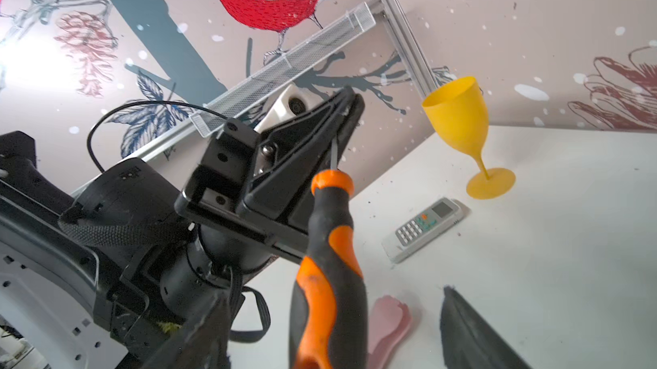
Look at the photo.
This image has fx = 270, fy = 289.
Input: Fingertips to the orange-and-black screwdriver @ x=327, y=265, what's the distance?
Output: 13mm
